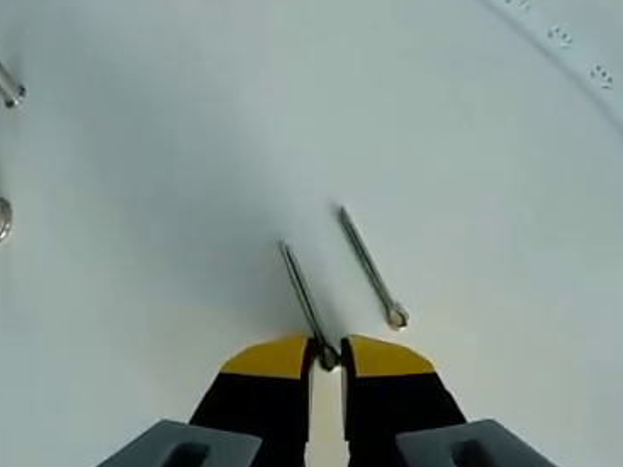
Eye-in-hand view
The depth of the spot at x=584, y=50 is 7.4 inches.
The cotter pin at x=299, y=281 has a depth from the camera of 5.4 inches.
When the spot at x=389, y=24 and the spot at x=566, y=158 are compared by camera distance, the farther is the spot at x=389, y=24.
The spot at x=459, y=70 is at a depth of 6.8 inches.
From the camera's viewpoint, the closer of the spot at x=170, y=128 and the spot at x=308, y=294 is the spot at x=308, y=294.
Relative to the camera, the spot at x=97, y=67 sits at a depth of 6.7 inches.
